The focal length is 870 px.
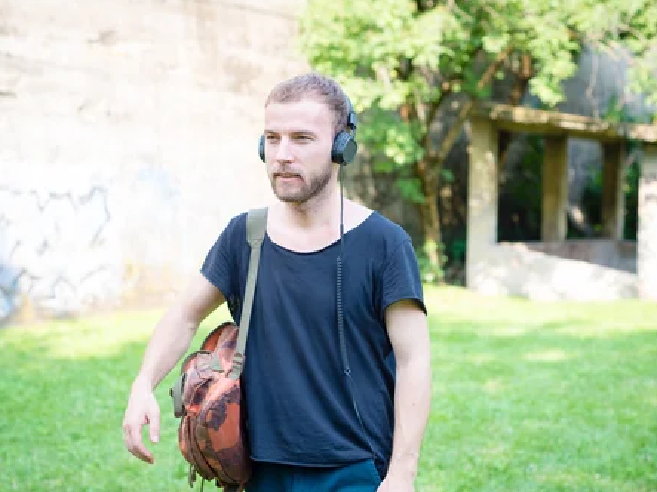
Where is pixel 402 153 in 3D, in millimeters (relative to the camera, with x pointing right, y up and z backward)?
(1291, 1614, -15169)

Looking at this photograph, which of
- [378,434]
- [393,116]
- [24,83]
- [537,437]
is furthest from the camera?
[393,116]

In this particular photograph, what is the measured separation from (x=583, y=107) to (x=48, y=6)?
13823 mm

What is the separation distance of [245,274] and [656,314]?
12.6m

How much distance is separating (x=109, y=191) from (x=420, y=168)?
261 inches

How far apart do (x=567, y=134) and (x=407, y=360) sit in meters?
17.7

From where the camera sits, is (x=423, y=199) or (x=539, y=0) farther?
(x=423, y=199)

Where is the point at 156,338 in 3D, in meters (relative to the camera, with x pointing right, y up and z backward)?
(-0.54, -0.29, -2.72)

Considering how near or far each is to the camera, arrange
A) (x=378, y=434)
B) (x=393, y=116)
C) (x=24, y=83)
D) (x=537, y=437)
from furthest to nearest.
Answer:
(x=393, y=116) → (x=24, y=83) → (x=537, y=437) → (x=378, y=434)

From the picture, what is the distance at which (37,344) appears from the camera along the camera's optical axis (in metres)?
11.0

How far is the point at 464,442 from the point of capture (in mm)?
6818

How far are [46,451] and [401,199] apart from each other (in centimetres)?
1294

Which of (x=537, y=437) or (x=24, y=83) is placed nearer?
(x=537, y=437)

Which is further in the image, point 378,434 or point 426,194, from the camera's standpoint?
point 426,194

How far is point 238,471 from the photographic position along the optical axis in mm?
2526

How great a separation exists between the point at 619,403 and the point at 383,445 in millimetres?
6137

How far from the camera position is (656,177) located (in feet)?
52.6

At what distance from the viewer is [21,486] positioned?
5.67 m

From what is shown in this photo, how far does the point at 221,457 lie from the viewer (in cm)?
246

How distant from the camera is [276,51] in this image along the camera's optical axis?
15839 millimetres

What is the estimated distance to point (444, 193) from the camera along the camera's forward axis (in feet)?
66.2

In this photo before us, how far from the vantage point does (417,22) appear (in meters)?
13.6

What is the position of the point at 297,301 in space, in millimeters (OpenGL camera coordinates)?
(-92, -164, -2549)
